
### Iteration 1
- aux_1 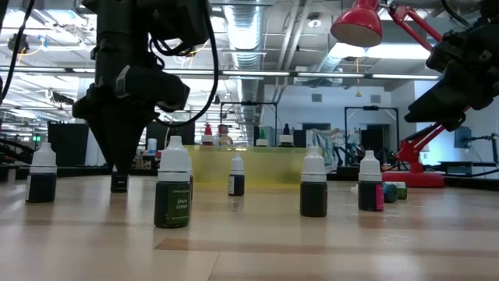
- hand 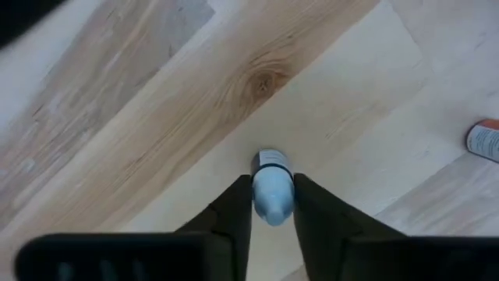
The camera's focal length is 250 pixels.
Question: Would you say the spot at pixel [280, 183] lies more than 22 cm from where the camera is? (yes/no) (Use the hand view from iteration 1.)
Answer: No.

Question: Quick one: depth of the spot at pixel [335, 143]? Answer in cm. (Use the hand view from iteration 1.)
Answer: The depth is 12.8 cm.


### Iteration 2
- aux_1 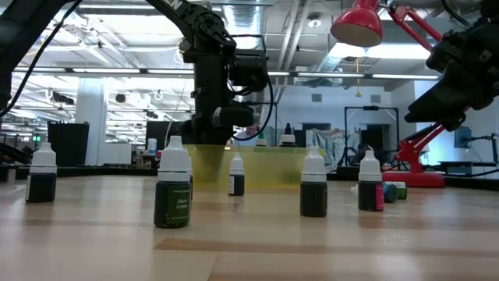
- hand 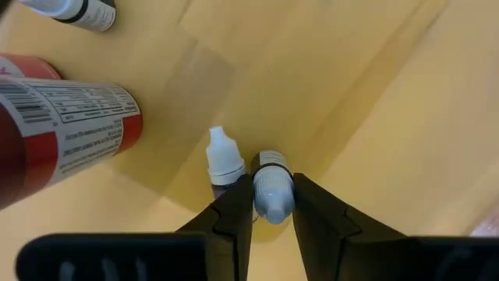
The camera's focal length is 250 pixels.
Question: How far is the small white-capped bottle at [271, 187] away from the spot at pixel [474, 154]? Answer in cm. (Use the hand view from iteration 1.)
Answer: approx 11.5 cm


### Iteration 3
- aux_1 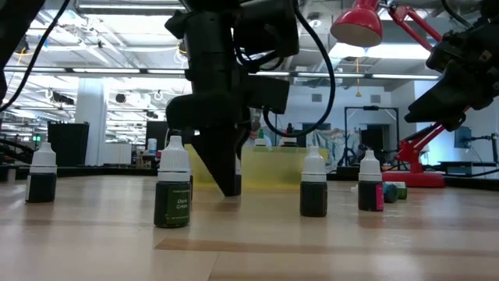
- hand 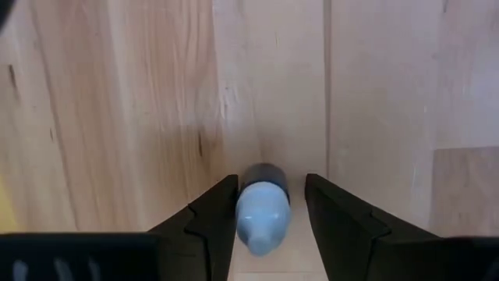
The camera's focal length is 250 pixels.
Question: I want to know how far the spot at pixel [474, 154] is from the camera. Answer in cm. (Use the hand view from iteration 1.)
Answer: Approximately 13.0 cm.

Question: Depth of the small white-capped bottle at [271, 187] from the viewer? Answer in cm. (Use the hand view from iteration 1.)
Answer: Looks like 9.6 cm.

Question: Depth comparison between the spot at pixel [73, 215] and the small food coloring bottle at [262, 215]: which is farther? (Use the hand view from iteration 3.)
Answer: That's the spot at pixel [73, 215].

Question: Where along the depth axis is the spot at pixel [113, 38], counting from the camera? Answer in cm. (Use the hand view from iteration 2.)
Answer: Its depth is about 11.4 cm.

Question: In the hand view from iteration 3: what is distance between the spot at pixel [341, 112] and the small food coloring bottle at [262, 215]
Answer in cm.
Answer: Close to 5.2 cm.

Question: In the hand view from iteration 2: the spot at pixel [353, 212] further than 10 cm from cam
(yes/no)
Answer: No.

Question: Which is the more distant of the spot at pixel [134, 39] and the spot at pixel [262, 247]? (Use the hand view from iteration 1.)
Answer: I think the spot at pixel [262, 247].

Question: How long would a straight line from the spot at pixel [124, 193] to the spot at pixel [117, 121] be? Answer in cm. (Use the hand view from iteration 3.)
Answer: Roughly 3.3 cm in a straight line.

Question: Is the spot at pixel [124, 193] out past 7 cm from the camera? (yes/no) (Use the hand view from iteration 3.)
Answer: Yes.

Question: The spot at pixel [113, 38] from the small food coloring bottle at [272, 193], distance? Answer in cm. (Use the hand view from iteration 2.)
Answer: My estimate is 9.9 cm.

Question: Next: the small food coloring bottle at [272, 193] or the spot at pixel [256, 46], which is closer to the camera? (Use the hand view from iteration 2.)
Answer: The closer one is the small food coloring bottle at [272, 193].

